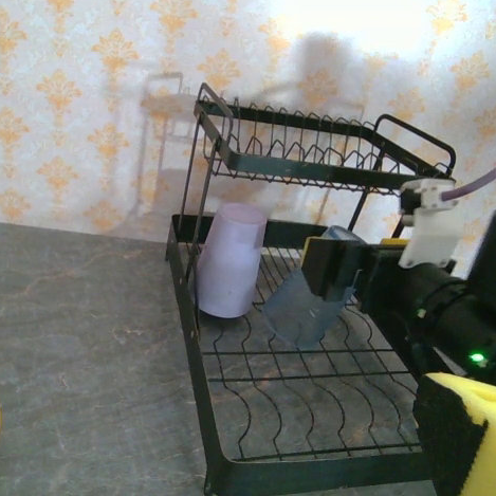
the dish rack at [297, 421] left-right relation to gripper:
right
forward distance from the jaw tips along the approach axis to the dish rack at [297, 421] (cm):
23.5
